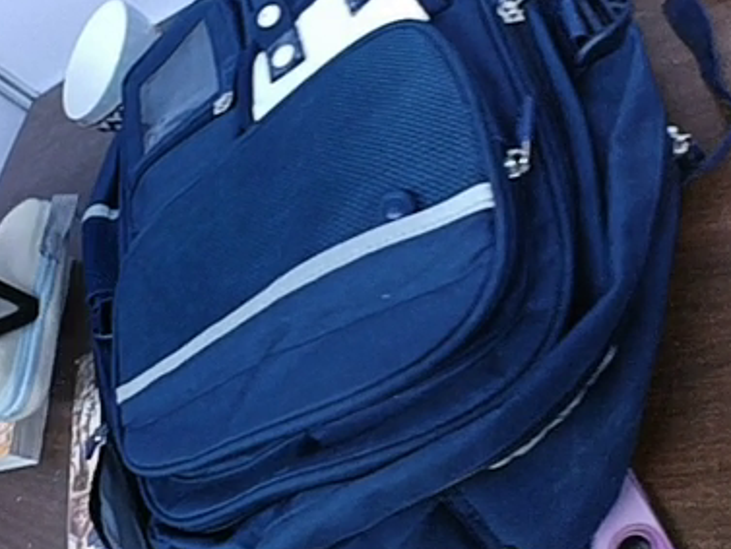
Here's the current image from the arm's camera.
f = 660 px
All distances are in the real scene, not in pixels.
Question: need distance the spot at [12, 522] to the spot at [287, 400]
Answer: Best guess: 14.4 inches.

Question: which one closer to camera, the spot at [84, 10] or the spot at [543, 334]?
Answer: The spot at [543, 334], I think.

Question: distance camera the spot at [12, 522]
Answer: Looks like 17.8 inches.

Question: Is the separation between the spot at [505, 377] and the camera under 20 inches? Write 1 for yes and 0 for no.
Answer: 1

Question: how far the spot at [543, 334] from the spot at [84, 10]
Answer: Best guess: 29.3 inches.

Question: Assess if the spot at [287, 400] is at a larger distance from the camera than the spot at [125, 478]. Write 1 for yes and 0 for no.
Answer: 0

